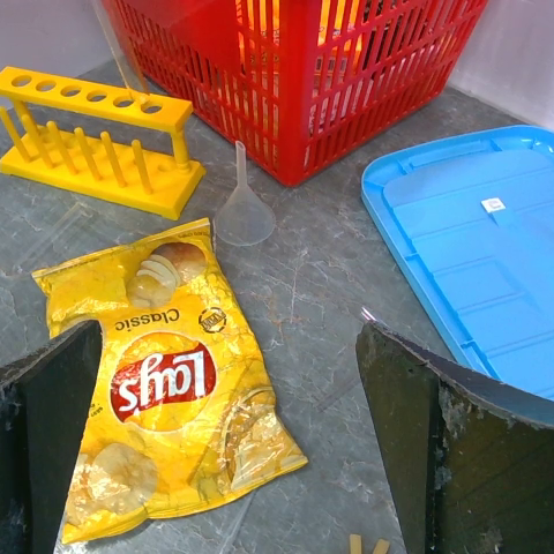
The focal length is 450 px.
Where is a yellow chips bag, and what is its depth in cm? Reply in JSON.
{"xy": [185, 435], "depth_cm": 34.1}
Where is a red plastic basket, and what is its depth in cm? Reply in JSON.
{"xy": [287, 87], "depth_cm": 36.9}
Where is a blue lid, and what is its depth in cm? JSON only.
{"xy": [487, 216], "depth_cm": 44.3}
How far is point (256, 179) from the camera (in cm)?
50.4
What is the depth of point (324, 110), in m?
0.414
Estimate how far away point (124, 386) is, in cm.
35.7
